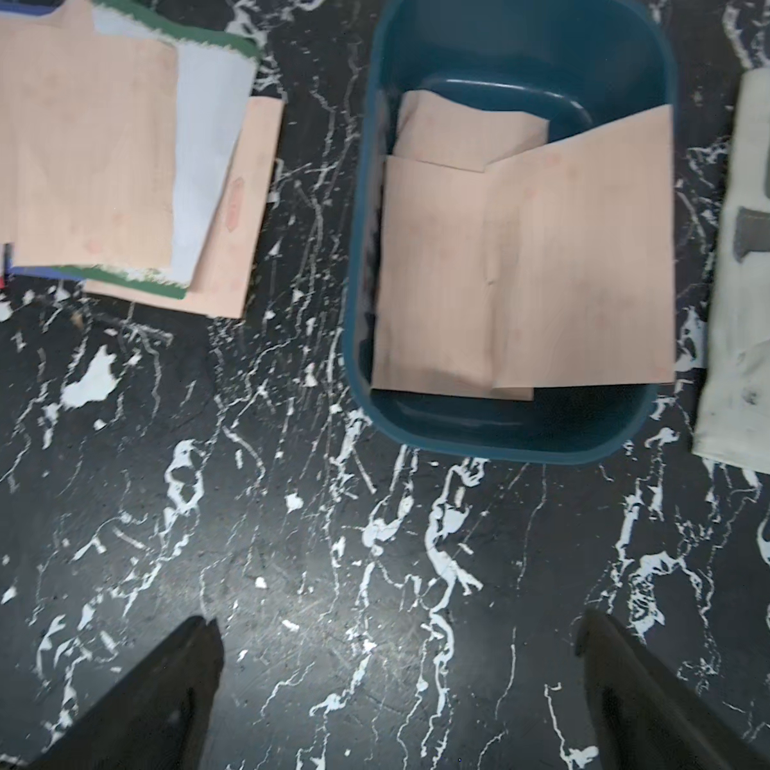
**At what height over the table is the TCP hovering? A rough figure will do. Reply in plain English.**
To bring its tips level with the table, the hand must descend 18 centimeters.

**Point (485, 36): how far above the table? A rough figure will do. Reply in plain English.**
Relative to the table, the height of point (485, 36) is 3 centimeters.

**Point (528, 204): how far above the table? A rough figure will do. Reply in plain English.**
Measured up from the table, point (528, 204) is at 2 centimeters.

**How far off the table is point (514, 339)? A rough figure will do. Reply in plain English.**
Point (514, 339) is 2 centimeters above the table.

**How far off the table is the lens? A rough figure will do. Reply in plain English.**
The lens's height over the table is 28 centimeters.

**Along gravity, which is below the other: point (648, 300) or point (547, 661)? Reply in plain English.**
Of point (648, 300) and point (547, 661), point (547, 661) is lower.

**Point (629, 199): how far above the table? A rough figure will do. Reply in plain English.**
Measured up from the table, point (629, 199) is at 5 centimeters.

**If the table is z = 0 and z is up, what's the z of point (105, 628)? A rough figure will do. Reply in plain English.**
Measured up from the table, point (105, 628) is at 0 centimeters.

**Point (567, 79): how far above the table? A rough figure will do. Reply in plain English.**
Measured up from the table, point (567, 79) is at 2 centimeters.

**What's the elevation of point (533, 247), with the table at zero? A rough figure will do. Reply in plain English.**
Relative to the table, the height of point (533, 247) is 2 centimeters.

